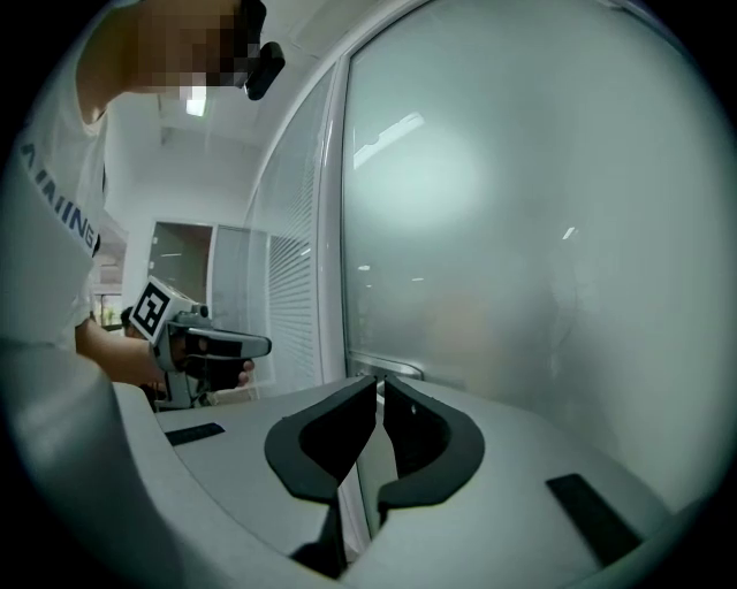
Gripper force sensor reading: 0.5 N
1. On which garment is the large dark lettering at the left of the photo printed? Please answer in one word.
Shirt
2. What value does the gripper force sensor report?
0.5 N
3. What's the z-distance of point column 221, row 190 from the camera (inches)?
67.0
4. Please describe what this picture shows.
The picture is a wide-angle indoor view of black gripper jaws in front of a frosted glass panel, with a person in a white top at the left holding a device that bears a black-and-white square marker.
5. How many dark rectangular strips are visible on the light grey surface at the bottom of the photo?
There are two dark rectangular strips on the surface.
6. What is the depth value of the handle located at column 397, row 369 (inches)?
10.2
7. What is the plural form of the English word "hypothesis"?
The plural form of "hypothesis" is "hypotheses".
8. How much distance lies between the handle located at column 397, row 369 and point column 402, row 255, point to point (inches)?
7.1
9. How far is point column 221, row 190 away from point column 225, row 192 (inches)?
2.5
